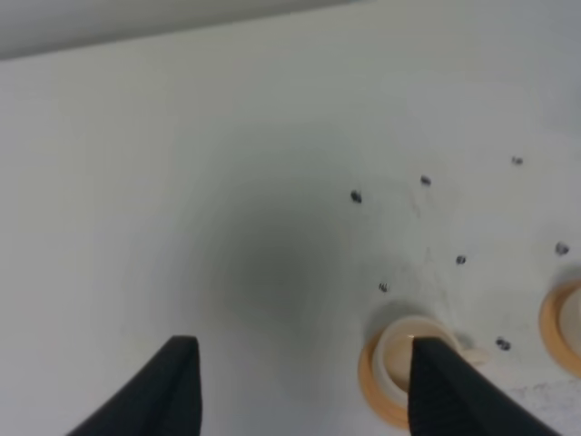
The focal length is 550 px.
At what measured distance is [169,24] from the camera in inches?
22.56

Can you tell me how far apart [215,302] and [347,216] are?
0.401 feet

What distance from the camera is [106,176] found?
45.7 centimetres

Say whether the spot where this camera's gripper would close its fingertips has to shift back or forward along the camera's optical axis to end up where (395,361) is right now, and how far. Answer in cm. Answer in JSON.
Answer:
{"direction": "forward", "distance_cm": 24.1}

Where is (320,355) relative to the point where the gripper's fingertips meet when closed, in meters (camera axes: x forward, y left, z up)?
(0.263, -0.014, -0.064)

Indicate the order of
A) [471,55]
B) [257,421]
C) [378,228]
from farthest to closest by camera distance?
1. [471,55]
2. [378,228]
3. [257,421]

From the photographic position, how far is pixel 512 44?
1.681ft

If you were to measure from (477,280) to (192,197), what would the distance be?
23.0cm

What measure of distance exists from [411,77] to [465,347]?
0.24 metres

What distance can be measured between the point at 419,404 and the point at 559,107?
0.44m

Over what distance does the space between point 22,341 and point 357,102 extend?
1.071 feet

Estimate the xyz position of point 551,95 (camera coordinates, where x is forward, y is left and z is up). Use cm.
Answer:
(48.5, -22.3, 11.0)

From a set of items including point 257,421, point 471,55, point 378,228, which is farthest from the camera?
point 471,55

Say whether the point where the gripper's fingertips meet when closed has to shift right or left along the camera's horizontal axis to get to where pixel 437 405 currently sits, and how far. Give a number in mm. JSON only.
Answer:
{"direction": "right", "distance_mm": 23}

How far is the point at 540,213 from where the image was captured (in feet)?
1.43

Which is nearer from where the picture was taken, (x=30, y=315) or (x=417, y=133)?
(x=30, y=315)

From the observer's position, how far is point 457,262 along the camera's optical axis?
1.365 ft

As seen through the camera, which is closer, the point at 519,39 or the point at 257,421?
the point at 257,421

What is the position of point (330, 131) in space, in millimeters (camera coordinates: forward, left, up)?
(473, -30, 78)

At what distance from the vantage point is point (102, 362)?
388 mm

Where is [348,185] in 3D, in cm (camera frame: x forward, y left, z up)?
(44.9, -4.3, 2.9)

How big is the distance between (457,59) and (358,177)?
0.16 metres

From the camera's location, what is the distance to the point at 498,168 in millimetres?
453

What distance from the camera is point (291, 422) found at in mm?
368

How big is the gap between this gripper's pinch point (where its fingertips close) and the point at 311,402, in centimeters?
26.6

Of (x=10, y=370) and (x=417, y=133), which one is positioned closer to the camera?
(x=10, y=370)

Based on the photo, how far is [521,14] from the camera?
531 mm
